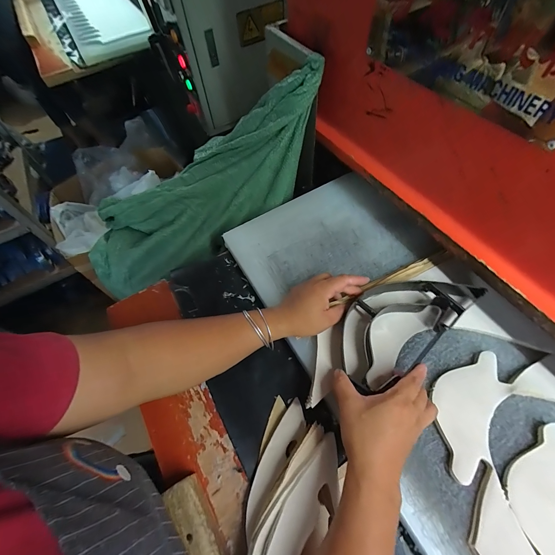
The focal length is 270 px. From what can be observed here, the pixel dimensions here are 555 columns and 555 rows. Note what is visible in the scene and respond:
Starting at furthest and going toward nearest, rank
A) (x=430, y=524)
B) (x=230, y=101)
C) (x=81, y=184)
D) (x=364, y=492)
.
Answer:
(x=81, y=184) > (x=230, y=101) > (x=430, y=524) > (x=364, y=492)

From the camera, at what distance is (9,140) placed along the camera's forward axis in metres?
1.14

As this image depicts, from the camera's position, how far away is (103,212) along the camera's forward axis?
0.66 meters

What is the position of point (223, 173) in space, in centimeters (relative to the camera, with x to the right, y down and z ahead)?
(-11.3, -21.6, 57.0)

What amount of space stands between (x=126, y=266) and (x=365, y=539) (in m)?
0.68

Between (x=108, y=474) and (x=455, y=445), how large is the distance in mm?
375

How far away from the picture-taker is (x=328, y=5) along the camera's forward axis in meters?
0.54

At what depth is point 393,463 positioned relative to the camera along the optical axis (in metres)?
0.28

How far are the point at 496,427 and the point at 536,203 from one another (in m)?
0.28

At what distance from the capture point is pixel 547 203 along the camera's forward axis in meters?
0.30

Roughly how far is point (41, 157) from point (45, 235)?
1.46 m

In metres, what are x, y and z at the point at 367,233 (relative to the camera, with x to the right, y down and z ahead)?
(0.168, -0.082, 0.514)

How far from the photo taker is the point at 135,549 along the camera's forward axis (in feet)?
0.59

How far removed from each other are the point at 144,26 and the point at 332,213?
1096mm

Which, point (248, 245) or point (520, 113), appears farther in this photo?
point (248, 245)

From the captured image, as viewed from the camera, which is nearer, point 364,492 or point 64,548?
point 64,548

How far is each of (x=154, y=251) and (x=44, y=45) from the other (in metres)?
0.96

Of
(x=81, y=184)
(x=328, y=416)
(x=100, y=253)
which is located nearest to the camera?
(x=328, y=416)

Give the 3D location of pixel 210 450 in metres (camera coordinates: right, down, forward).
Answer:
(-0.091, 0.233, 0.372)

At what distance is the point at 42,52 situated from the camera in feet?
3.15

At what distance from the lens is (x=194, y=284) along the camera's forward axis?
487mm

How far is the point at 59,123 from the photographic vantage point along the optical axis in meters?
1.70

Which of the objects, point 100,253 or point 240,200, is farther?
point 100,253
